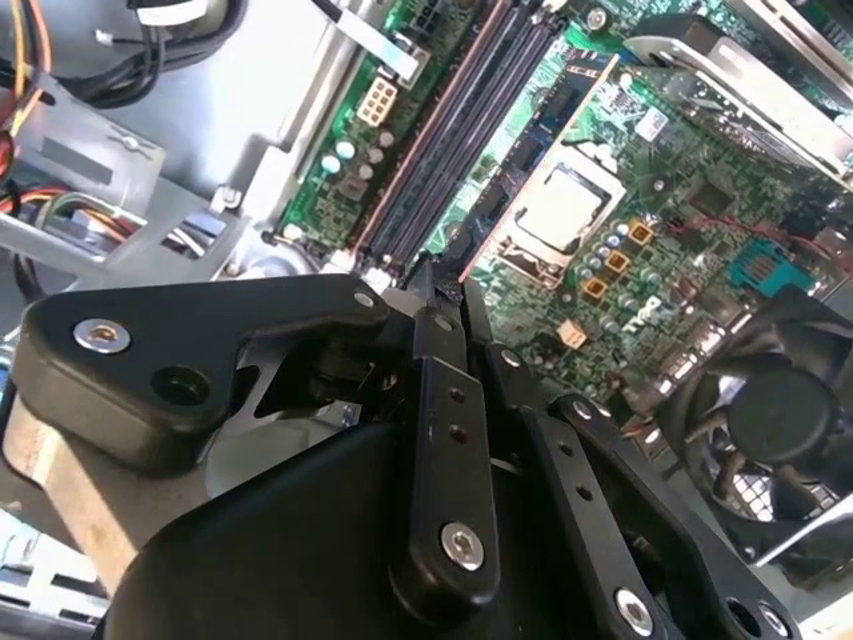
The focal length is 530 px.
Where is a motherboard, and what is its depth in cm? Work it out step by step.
Location: (591, 154)
Opposite edges: (287, 207), (844, 207)
Apparent size = 844 - 287 = 557 px
True size ≈ 27.7 cm
Distance = focal length · true size / apparent size = 530 · 27.7 / 557 = 26.4 cm
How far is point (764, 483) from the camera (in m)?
0.213
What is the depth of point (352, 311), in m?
0.106
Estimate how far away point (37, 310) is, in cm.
6.7
